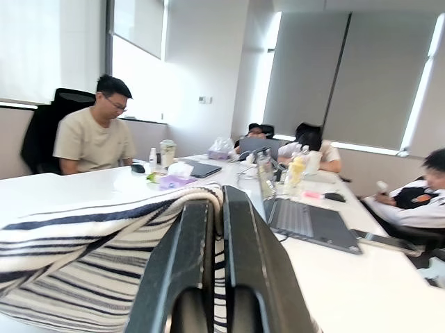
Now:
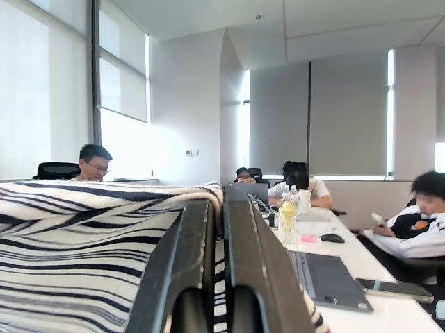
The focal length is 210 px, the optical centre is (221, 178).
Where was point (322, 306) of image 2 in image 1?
[317, 244]
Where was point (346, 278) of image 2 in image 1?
[342, 228]
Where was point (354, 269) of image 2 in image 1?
[351, 222]
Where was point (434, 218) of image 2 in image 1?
[438, 194]
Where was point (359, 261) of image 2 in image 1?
[356, 217]
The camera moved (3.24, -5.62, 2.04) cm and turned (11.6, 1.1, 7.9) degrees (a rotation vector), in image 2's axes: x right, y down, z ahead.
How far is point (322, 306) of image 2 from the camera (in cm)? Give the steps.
Match in image 1: (317, 244)
Lens distortion: small
With the camera's turn undone = (317, 244) rotated by (-11.6, -1.1, -7.9) degrees = (332, 278)
Disparity in y = 278 - 306 = -28 px
Pixels from centre = 278 - 178 = 100 px
Depth = (focal length × move down - pixels from centre × move ahead) / disparity = (210 × (-5.62) - 100 × 2.04) / (-28) = (-1180.2 - 204) / (-28) = -1384.2 / (-28) = 49.4 cm
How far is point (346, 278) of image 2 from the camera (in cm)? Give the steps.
Match in image 1: (342, 228)
Lens distortion: small
With the camera's turn undone = (342, 228) rotated by (-11.6, -1.1, -7.9) degrees = (353, 256)
Disparity in y = 256 - 278 = -22 px
Pixels from centre = 256 - 178 = 78 px
Depth = (focal length × move down - pixels from centre × move ahead) / disparity = (210 × (-5.62) - 78 × 2.04) / (-22) = (-1180.2 - 159.12) / (-22) = -1339.32 / (-22) = 60.9 cm
